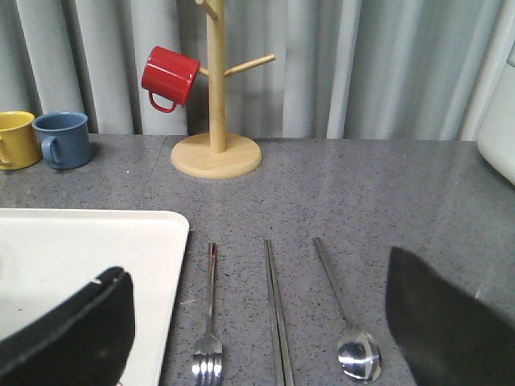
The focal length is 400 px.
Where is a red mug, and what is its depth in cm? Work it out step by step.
Position in the image: (170, 76)
Edge pixels: (143, 72), (190, 89)
Size in pixels = sqrt((190 - 143)^2 + (89 - 72)^2) = 50 px
True size: about 7.1 cm
Distance from the camera = focal length * true size / size in pixels = 400 * 7.1 / 50 = 56.8 cm
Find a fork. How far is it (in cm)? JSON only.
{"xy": [210, 322], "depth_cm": 36.9}
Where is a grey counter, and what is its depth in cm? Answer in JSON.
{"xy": [386, 202], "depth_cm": 55.7}
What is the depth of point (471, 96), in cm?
72.0
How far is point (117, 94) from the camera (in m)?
0.695
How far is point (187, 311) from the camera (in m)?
0.381
